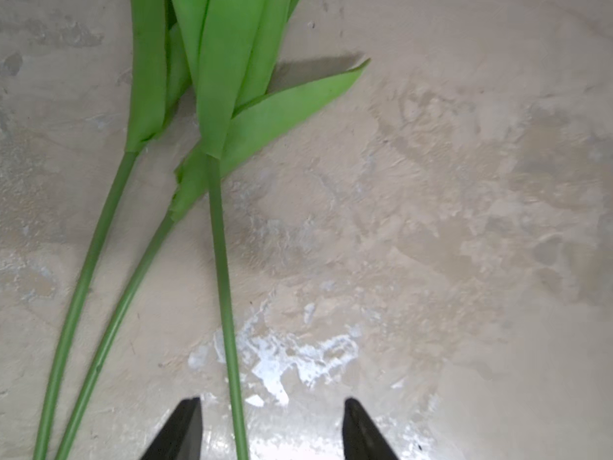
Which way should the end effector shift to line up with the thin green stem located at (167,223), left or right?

left

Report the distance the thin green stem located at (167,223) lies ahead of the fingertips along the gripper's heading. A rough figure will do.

0.07m

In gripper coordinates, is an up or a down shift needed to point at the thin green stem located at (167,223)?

up

